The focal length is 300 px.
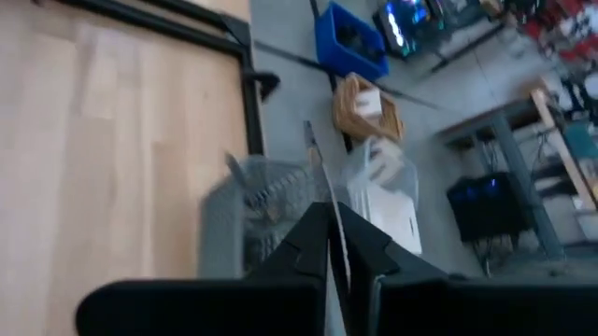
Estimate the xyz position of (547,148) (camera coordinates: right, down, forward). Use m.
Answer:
(2.117, -0.156, 2.546)

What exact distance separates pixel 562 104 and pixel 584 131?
0.44m

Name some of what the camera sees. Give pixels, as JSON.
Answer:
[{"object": "slim knife", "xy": [320, 163]}]

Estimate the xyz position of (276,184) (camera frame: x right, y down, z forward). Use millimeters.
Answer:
(-25, 20, 354)

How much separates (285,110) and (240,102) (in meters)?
1.24

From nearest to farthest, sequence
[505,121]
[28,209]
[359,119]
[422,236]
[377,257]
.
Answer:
1. [377,257]
2. [28,209]
3. [359,119]
4. [422,236]
5. [505,121]

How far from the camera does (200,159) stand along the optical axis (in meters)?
0.44

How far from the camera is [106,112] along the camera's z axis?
390 millimetres

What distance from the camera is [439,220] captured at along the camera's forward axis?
242.7 centimetres

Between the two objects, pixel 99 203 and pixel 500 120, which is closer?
pixel 99 203

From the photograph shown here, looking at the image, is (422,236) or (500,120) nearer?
(422,236)

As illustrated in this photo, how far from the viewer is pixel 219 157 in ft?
1.52

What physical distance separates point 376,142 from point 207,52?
145.2cm

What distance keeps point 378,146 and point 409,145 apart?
907mm

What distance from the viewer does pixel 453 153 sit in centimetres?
304.5

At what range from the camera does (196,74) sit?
1.619 feet

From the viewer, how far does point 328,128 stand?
1923 mm

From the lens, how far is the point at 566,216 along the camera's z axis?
7.710 ft
